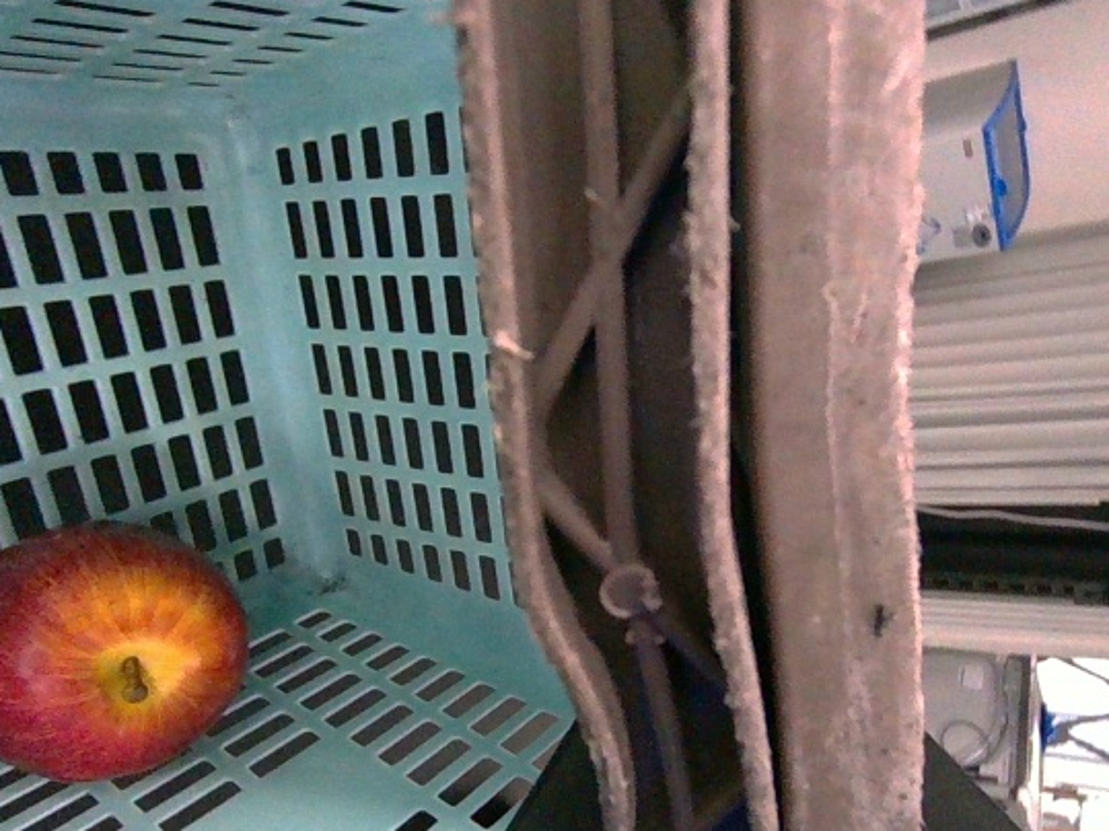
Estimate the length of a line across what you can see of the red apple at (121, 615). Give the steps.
Actual size ≈ 7.6 cm
Edges: (121, 527), (121, 776)
Apparent size = 776 - 527 = 249 px
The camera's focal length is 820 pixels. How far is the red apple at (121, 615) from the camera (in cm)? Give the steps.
Distance = focal length * actual size / apparent size = 820 * 7.6 / 249 = 25.0 cm
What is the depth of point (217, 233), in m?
0.30
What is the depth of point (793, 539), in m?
0.07
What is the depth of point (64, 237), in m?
0.26
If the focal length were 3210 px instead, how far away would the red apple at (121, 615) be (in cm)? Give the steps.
Distance = focal length * actual size / apparent size = 3210 * 7.6 / 249 = 98.0 cm
